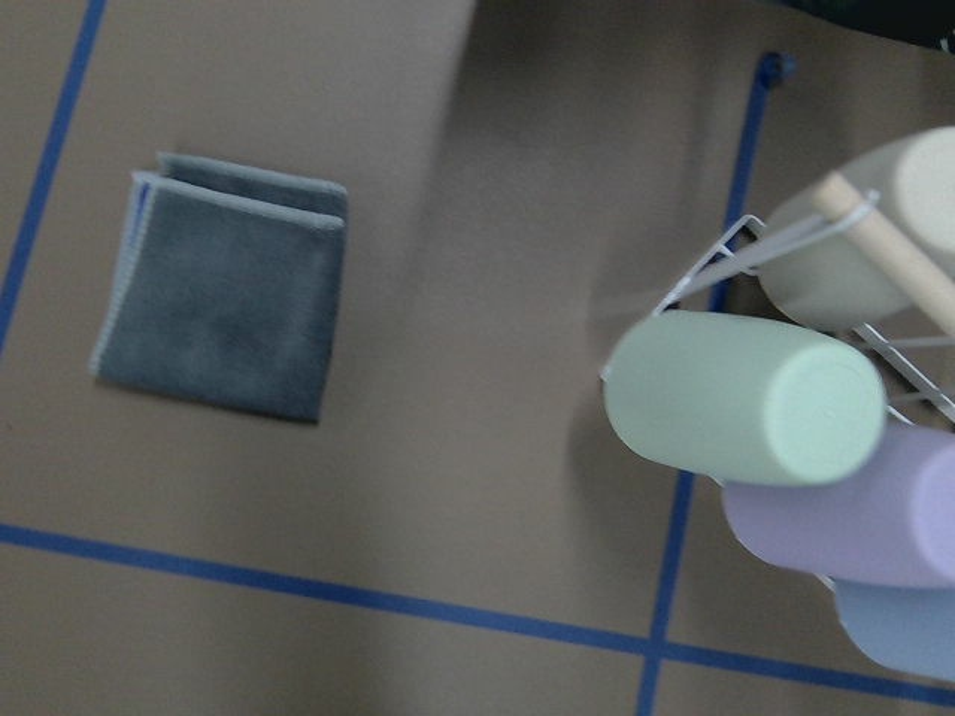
From this photo, how wide is the grey cloth?
(a) 6.4 cm
(b) 18.3 cm
(c) 12.9 cm
(d) 9.1 cm
(c)
Report the depth value at the grey cloth.
(a) 38.8 cm
(b) 101.0 cm
(c) 62.6 cm
(d) 162.9 cm
(a)
